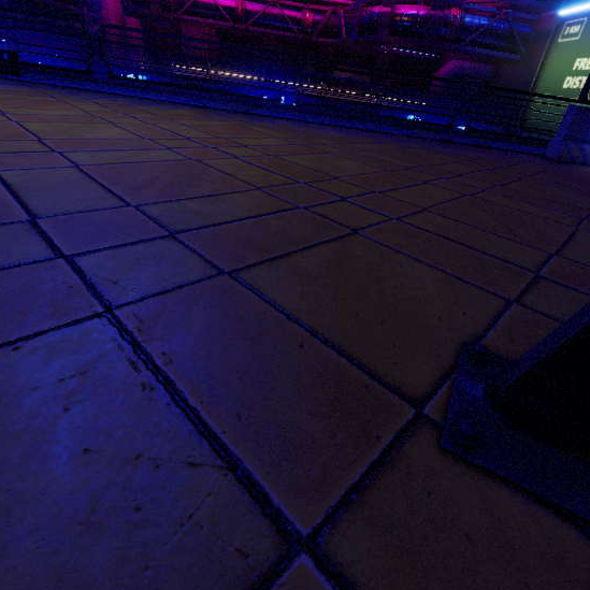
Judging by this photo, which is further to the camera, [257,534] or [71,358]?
[71,358]

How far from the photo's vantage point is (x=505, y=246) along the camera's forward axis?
6.69 feet

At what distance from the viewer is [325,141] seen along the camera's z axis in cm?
482

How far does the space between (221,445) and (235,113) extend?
6.87 metres

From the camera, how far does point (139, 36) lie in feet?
118

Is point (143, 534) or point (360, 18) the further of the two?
point (360, 18)

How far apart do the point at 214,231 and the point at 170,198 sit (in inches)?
21.6

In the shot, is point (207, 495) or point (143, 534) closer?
point (143, 534)

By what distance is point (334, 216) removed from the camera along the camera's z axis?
7.04ft

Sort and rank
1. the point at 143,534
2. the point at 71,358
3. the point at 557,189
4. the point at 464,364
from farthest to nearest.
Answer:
the point at 557,189
the point at 464,364
the point at 71,358
the point at 143,534

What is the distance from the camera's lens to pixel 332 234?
1.89 metres

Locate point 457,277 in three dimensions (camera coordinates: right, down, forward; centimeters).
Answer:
(78, -9, 161)

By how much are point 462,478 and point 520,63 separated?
27.9 m

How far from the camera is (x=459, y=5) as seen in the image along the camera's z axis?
17.8 m

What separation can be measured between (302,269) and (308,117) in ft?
27.9

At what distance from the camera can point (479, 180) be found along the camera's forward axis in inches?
148

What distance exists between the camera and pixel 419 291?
1.46 m

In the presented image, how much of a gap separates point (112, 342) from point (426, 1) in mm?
25059

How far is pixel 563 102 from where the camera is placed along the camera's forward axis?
15578 mm

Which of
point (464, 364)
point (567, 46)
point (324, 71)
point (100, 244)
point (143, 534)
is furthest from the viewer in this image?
point (324, 71)

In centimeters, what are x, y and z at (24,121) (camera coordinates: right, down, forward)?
(-265, -171, 344)

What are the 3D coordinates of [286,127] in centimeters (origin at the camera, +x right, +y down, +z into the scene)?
(-13, -281, 561)

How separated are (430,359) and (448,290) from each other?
20.4 inches
